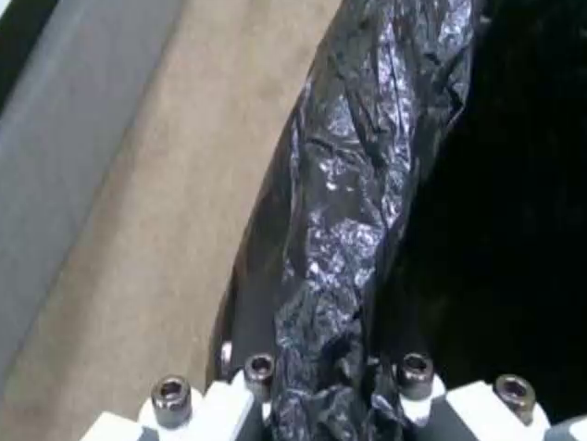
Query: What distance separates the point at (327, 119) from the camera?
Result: approx. 0.115 meters
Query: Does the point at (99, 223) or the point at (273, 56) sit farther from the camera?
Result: the point at (273, 56)
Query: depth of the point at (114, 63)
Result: approx. 0.633 meters
